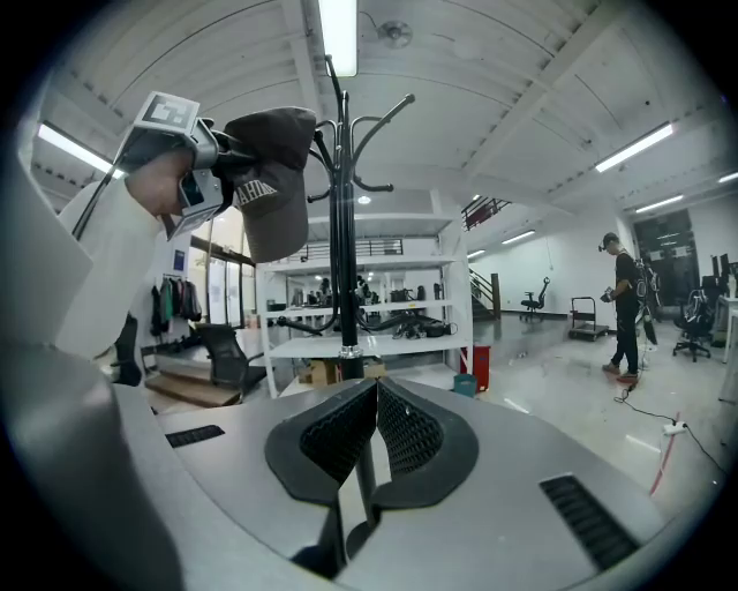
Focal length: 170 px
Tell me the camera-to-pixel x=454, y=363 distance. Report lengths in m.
1.85 m
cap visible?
yep
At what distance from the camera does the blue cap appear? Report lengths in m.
There isn't a blue cap in this view.
